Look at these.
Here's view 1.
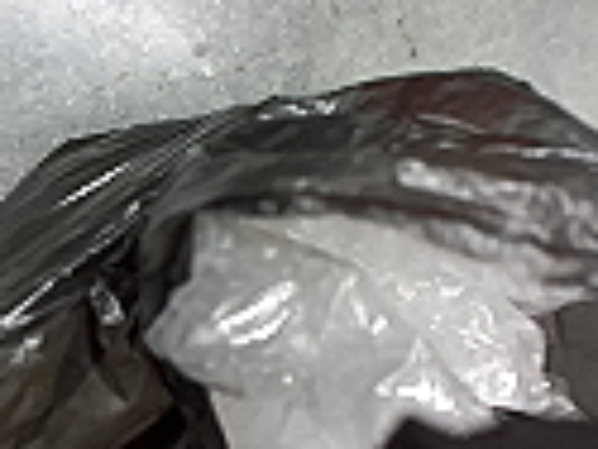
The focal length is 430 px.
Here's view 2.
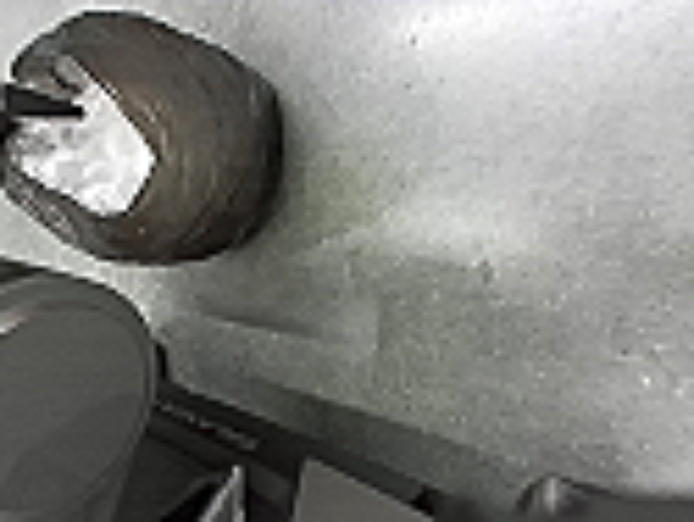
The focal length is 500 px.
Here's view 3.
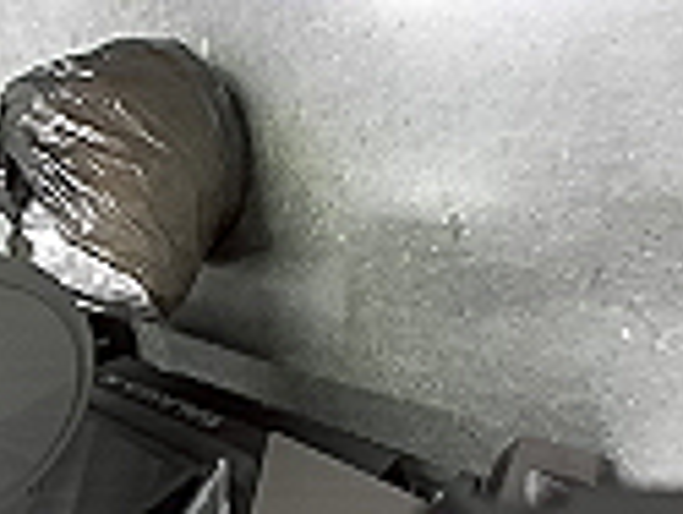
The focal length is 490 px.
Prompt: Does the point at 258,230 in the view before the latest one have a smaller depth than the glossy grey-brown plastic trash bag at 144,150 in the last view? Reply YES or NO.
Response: NO

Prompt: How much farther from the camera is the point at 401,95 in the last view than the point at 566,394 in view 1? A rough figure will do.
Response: 27 cm

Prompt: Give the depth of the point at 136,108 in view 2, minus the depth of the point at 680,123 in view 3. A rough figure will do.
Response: 10 cm

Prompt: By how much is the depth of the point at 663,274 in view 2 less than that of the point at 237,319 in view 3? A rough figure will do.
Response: 18 cm

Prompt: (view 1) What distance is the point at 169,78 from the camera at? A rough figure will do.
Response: 27 cm

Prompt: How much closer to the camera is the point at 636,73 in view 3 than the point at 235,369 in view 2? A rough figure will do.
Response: 28 cm

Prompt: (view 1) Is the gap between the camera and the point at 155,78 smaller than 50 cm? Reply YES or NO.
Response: YES

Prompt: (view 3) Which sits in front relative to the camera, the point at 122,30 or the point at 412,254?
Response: the point at 412,254

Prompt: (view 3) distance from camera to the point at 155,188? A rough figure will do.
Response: 42 cm

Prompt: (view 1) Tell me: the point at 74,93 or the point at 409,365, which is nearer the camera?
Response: the point at 409,365

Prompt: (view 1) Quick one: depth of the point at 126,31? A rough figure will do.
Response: 25 cm

